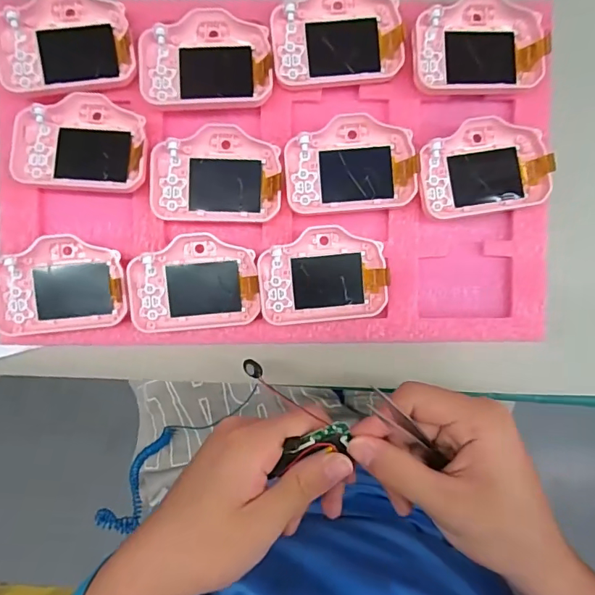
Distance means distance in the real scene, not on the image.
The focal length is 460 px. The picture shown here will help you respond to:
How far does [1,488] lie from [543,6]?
5.152 ft

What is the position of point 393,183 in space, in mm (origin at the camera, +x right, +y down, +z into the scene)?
(64, -76, 309)

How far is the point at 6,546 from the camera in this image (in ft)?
4.233

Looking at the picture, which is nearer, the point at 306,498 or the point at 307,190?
the point at 306,498

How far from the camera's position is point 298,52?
12.03 inches

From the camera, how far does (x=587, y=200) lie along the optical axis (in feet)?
1.332

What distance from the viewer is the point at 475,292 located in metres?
0.325

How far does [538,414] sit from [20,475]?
1.385 m

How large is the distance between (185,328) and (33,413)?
1.214 meters

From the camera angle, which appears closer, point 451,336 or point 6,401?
point 451,336

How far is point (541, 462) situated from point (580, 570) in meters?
0.944

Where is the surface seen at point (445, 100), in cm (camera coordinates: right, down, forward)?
(10.1, -13.5, 31.8)

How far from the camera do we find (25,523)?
1322mm

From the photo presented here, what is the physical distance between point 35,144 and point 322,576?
0.348 m

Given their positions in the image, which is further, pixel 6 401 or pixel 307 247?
pixel 6 401

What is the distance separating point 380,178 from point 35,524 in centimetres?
149.6

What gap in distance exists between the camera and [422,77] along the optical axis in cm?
30.2

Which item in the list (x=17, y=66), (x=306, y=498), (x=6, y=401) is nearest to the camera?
(x=306, y=498)

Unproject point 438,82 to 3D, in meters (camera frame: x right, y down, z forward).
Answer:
(0.092, -0.140, 0.304)

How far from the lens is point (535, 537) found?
247 mm

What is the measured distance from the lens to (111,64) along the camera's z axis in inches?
12.03

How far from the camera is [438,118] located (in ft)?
1.039

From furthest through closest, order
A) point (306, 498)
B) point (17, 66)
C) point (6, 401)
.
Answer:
point (6, 401) > point (17, 66) > point (306, 498)
